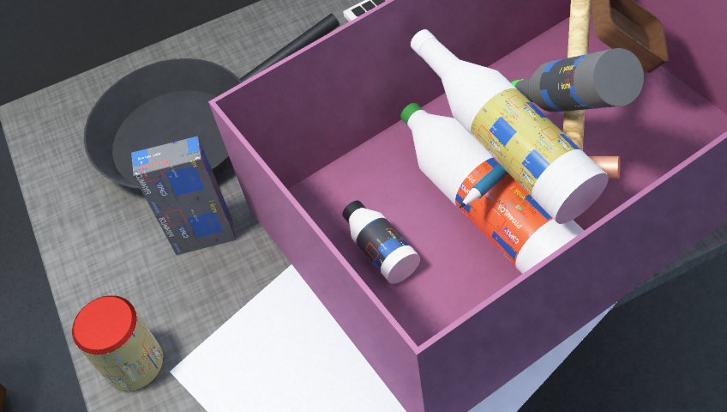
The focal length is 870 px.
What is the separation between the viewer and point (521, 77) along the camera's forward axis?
1262 mm

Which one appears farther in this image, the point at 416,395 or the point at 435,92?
the point at 435,92

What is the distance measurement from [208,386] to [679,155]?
0.67 metres

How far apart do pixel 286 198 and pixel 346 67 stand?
251 mm

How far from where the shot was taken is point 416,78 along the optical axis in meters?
1.20

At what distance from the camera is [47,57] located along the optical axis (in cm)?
132.5

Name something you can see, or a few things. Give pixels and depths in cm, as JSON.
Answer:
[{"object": "can", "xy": [117, 342], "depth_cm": 96.4}]

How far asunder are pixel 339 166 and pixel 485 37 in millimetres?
275

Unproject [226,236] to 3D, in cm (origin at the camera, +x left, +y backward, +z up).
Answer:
(17.9, -114.7, -4.0)

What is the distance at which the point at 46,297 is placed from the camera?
222.8 centimetres

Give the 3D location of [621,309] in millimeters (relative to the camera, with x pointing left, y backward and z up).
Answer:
(-601, -2033, -240)

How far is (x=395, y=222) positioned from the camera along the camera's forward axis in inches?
44.98

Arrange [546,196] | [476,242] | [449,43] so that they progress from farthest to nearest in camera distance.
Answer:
[449,43], [476,242], [546,196]

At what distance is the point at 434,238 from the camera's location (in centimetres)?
112.2

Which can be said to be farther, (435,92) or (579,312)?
(435,92)

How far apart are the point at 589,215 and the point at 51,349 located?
1504mm

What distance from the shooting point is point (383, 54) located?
3.687 feet

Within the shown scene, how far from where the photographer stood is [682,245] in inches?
41.38
